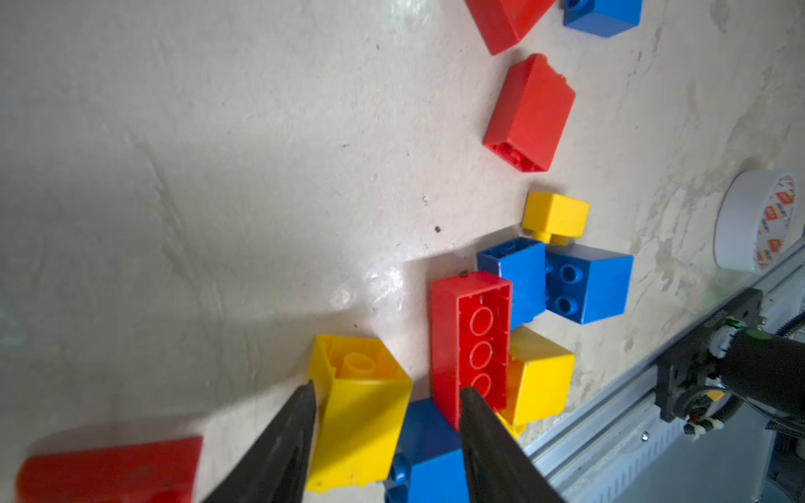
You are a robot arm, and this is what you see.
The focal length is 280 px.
> If the picture were reflected across its vertical centre line, is the yellow brick at (362, 383) then to the right or left of the blue brick at (605, 18)?
Right
> Suppose the blue lego at (588, 273) gets packed so it sits right over the yellow brick at (362, 383). In the photo, does the blue lego at (588, 273) move left or right?
Left
> After mirroring the image left-to-right, is the blue lego at (588, 273) on the left or right side?
Left
